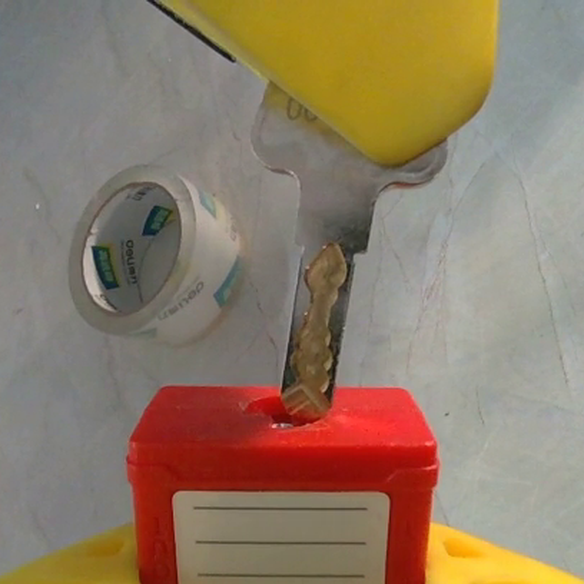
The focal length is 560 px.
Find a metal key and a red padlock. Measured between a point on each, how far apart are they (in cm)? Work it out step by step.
Metal key: pixel (339, 182), depth ≈ 6.8 cm
Red padlock: pixel (282, 533), depth ≈ 6.9 cm
Difference across the image ≈ 4.4 cm
Depth difference = 6.9 - 6.8 = 0.1 cm
Straight-line distance = √(difference across the image² + depth difference²) = √(4.4² + 0.1²) = 4.4 cm
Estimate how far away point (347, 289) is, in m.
0.071
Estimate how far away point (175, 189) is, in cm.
31.1
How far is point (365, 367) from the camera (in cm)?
28.7
